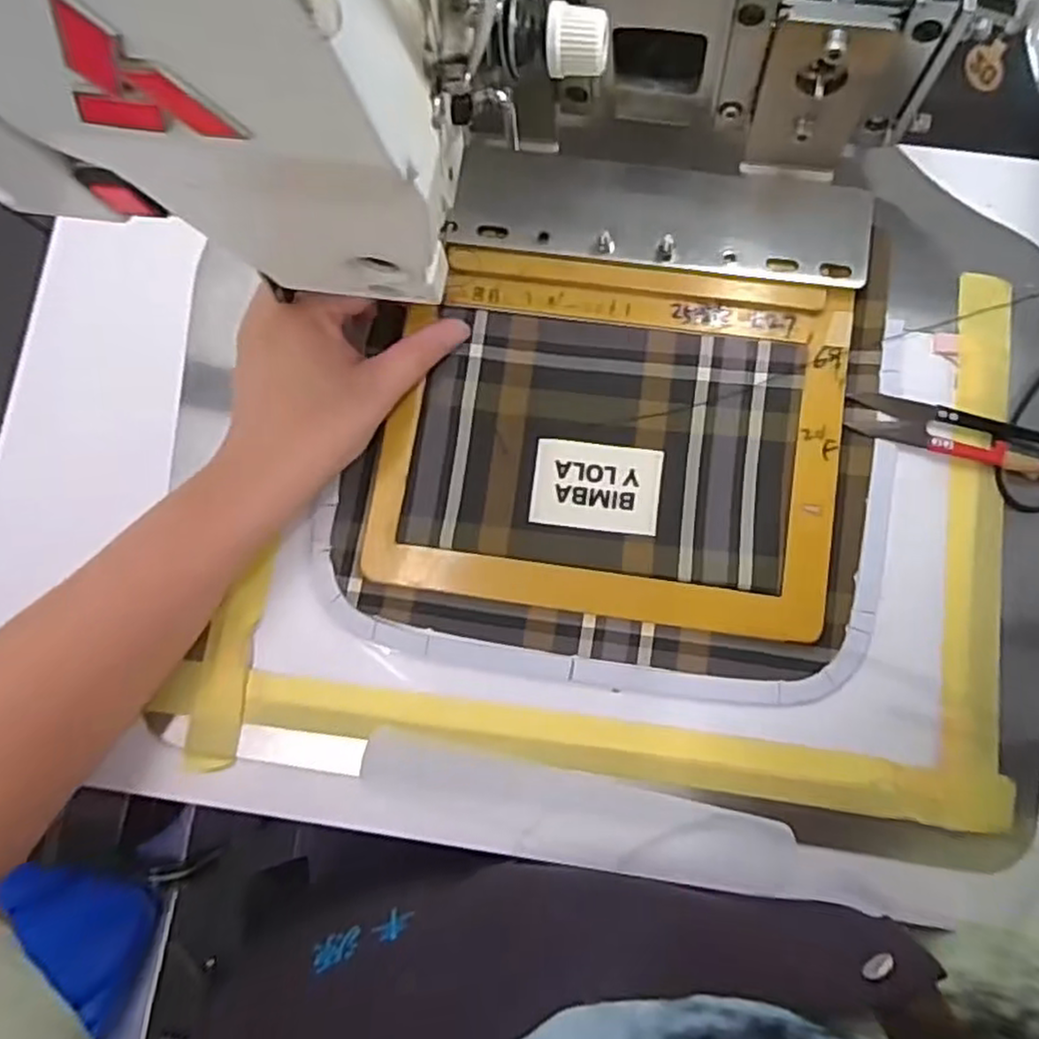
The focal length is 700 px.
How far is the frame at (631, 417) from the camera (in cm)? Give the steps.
Endpoints: (385, 423), (837, 475)
Actual size ≈ 21.7 cm
Size in pixels = √((837 − 385)² + (475 − 423)²) = 455 px
Depth = focal length × actual size / size in pixels = 700 × 21.7 / 455 = 33.4 cm
